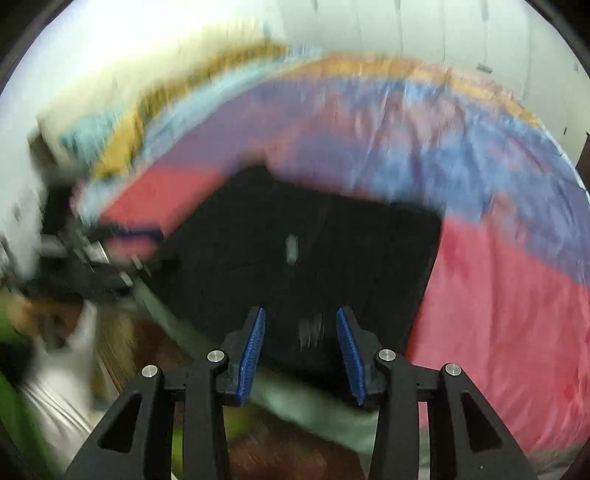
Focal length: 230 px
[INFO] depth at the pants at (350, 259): 0.192 m
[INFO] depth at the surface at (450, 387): 0.055 m
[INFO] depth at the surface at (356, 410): 0.149 m
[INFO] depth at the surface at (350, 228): 0.211 m
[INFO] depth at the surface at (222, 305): 0.197 m
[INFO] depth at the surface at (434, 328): 0.188 m
